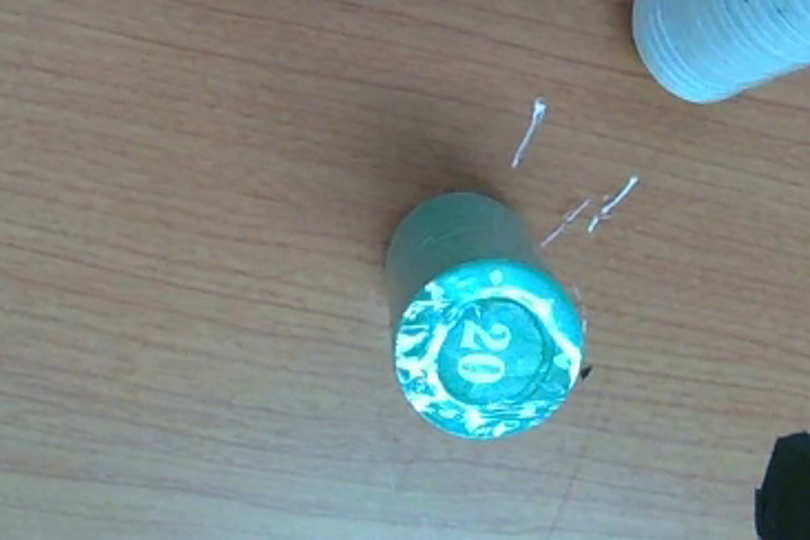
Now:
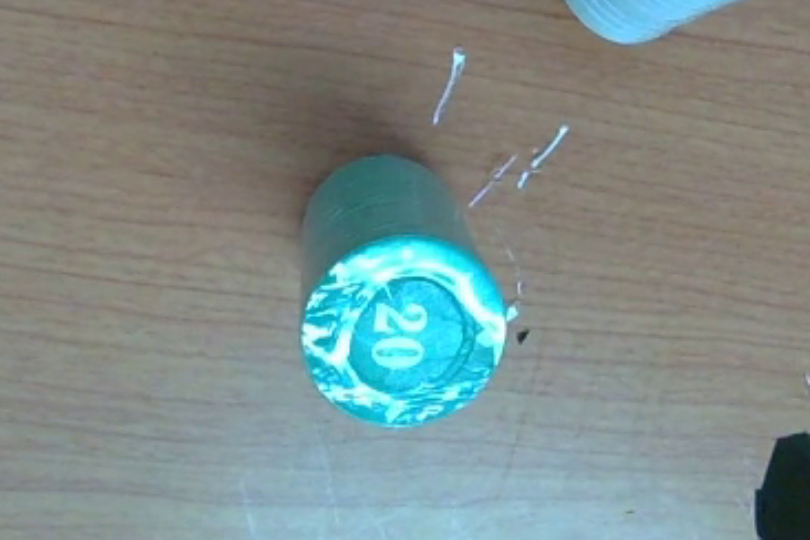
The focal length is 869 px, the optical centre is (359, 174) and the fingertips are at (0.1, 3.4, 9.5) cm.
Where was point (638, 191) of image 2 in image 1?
[701, 242]
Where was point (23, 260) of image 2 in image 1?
[128, 267]
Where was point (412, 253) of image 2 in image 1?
[501, 276]
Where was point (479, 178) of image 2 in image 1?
[552, 220]
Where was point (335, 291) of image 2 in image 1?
[428, 306]
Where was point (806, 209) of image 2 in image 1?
out of view
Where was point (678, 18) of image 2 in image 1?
[748, 81]
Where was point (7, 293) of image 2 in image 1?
[112, 297]
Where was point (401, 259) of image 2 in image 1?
[490, 282]
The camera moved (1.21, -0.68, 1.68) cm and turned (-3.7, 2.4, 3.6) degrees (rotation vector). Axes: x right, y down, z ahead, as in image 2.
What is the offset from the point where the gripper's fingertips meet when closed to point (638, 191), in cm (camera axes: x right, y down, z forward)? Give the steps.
Same point in image 1: (701, 242)
Lens distortion: small
Corrected for the turn = (701, 242) rotated by (3.7, -2.4, -3.6) degrees = (661, 165)
Shift in y = 165 - 191 = -26 px
Pixels from centre = 165 - 174 = -9 px
Depth = (focal length * move down - pixels from centre * move ahead) / shift = (869 * (-0.68) - (-9) * 1.68) / (-26) = (-590.92 - (-15.12)) / (-26) = -575.8 / (-26) = 22.1 cm
Right of the camera = (x - centre x) * depth / focal length = (638 - 359) * 22.1 / 869 = 7.1 cm
Down from the camera = (y - centre y) * depth / focal length = (191 - 174) * 22.1 / 869 = 0.4 cm
From the fingertips = (right, down, depth) - fingertips = (7.1, 0.4, 22.1) - (0.1, 3.4, 9.5) = (7.0, -3.0, 12.6) cm
Between the fingers? no
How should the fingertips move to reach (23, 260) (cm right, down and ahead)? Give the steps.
Same point in image 1: (128, 267)
Lens distortion: small
Corrected for the turn = (128, 267) rotated by (3.7, -2.4, -3.6) degrees = (95, 227)
Shift in x = 95 - 23 = 72 px
Pixels from centre = 95 - 359 = -264 px
Depth = (focal length * move right - pixels from centre * move ahead) / shift = (869 * 1.21 - (-264) * 1.68) / 72 = (1051.49 - (-443.52)) / 72 = 1495.01 / 72 = 20.8 cm
Right of the camera = (x - centre x) * depth / focal length = (23 - 359) * 20.8 / 869 = -8.0 cm
Down from the camera = (y - centre y) * depth / focal length = (260 - 174) * 20.8 / 869 = 2.1 cm
From the fingertips = (right, down, depth) - fingertips = (-8.0, 2.1, 20.8) - (0.1, 3.4, 9.5) = (-8.1, -1.3, 11.3) cm
Between the fingers? no
